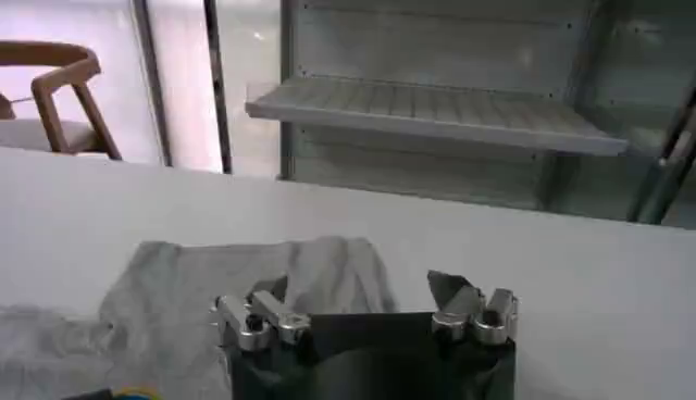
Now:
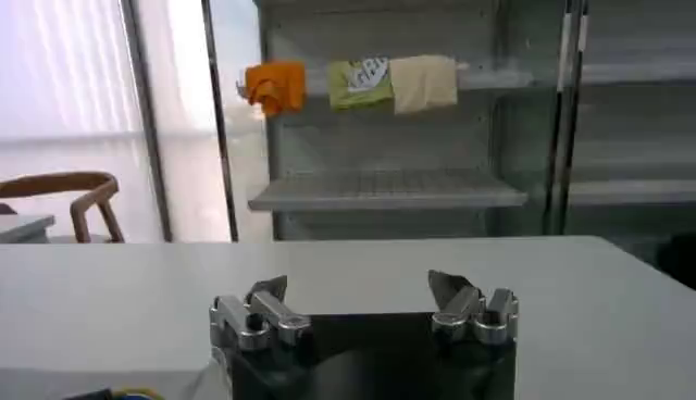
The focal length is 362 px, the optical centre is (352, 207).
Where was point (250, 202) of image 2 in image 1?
[251, 107]
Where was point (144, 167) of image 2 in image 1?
[134, 46]
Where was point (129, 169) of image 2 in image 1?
[114, 44]
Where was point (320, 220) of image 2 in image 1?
[338, 137]
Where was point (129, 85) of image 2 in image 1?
out of view
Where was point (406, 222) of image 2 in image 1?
[443, 154]
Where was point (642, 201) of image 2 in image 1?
out of view
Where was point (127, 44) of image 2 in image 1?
out of view
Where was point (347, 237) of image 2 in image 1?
[368, 163]
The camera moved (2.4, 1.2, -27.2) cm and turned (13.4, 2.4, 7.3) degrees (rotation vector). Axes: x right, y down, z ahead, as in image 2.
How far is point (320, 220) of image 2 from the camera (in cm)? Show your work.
Same point in image 1: (338, 137)
Lens distortion: small
Without the rotation = (338, 137) rotated by (-13.4, -2.4, -7.3) degrees = (320, 226)
Parallax in y = 226 - 220 = 6 px, too small to triangulate
Depth ≈ 156.0 cm
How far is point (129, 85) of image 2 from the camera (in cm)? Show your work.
Same point in image 1: out of view, so can't triangulate
Depth ≈ 177.8 cm
